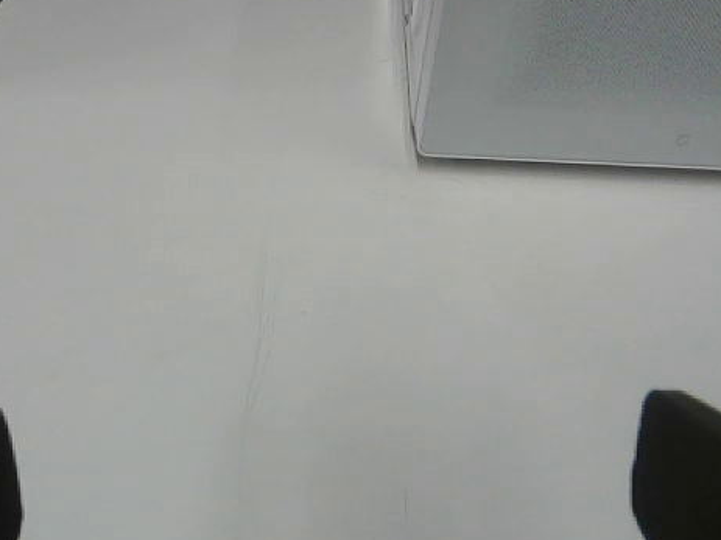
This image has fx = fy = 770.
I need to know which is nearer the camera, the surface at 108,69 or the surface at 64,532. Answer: the surface at 64,532
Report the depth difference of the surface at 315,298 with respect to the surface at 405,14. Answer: -19.8 centimeters
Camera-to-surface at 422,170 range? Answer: 54.7 centimeters
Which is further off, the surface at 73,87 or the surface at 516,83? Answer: the surface at 73,87
